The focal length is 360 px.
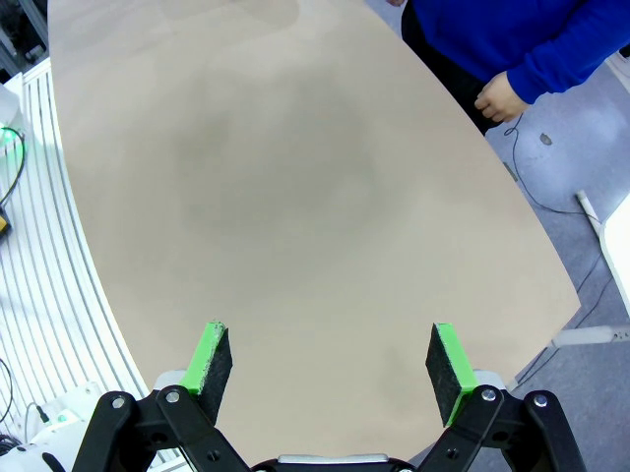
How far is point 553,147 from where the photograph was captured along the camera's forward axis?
163.2 cm

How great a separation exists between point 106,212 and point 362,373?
15.69 inches

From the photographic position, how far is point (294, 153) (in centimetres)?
47.4

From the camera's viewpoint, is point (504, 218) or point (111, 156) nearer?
point (111, 156)

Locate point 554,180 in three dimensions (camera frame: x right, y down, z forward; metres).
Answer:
(1.269, -0.345, 1.577)

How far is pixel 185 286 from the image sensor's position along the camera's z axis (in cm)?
41.6

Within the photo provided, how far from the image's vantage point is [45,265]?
0.54 m

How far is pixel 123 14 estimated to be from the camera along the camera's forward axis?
0.53 m

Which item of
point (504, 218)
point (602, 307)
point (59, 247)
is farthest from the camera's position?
point (602, 307)

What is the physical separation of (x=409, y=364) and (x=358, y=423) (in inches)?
3.81

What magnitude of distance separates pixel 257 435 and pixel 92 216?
36.3 cm

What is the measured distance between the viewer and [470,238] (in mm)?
466

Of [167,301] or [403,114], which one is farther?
[403,114]

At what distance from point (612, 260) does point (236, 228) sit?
657 mm

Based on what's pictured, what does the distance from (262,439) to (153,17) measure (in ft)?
2.40

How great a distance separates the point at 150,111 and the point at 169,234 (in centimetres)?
20.6

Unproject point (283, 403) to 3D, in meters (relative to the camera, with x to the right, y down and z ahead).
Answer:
(-0.039, 0.188, 0.391)

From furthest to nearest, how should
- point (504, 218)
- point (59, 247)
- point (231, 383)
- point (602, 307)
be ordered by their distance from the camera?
1. point (602, 307)
2. point (59, 247)
3. point (504, 218)
4. point (231, 383)

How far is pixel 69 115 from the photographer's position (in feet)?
1.52

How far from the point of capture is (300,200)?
45.8 centimetres

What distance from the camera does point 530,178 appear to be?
156.1cm

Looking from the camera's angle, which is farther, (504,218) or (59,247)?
(59,247)

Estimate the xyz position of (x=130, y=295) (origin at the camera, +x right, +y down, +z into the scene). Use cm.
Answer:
(-23.6, 6.4, 40.6)
